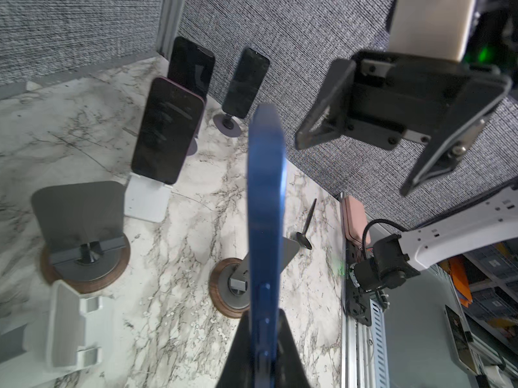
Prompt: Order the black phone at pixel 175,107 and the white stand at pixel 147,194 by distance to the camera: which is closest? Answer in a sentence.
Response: The black phone is nearer.

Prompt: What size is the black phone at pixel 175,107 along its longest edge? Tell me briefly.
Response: Estimated 5.7 inches.

